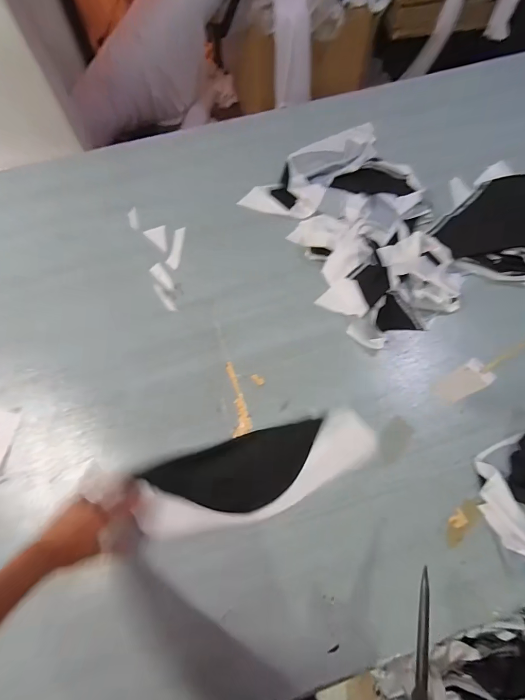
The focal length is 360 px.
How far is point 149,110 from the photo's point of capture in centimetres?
189.4

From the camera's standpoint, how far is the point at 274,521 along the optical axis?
25.30 inches

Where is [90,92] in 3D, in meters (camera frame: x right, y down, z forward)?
(-0.831, -1.247, 1.720)

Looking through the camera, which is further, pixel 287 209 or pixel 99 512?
pixel 287 209

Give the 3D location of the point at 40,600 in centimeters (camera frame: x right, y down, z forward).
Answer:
(-41.7, 47.2, 66.9)

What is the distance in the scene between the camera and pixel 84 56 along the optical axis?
1.94 metres

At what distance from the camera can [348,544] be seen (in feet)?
2.05

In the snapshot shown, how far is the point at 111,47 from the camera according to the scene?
174.5 cm

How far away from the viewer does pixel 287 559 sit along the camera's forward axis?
620mm

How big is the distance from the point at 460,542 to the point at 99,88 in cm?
225.2

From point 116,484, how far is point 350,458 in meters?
0.42

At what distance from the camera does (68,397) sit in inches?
29.27

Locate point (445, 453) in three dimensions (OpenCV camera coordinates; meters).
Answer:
(0.346, 0.196, 0.670)

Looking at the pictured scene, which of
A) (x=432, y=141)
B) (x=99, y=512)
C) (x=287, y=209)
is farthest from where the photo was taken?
(x=432, y=141)

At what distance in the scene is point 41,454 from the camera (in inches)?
26.75

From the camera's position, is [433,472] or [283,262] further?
[283,262]

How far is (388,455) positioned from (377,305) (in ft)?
0.99

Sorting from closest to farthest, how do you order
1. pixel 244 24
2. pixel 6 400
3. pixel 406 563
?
pixel 406 563
pixel 6 400
pixel 244 24

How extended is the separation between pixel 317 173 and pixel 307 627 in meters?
0.97

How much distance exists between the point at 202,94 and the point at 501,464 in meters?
2.36

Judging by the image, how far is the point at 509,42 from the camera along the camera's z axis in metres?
1.72

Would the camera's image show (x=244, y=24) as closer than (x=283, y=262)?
No

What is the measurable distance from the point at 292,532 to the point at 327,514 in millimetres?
70
